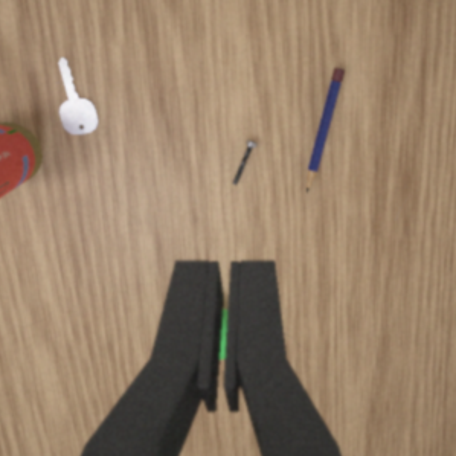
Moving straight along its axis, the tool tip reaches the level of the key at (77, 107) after 0.206 m.
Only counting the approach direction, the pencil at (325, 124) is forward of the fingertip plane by 0.211 m.
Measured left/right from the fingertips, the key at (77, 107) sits 0.130 m left.
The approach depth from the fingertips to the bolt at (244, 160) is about 0.191 m.
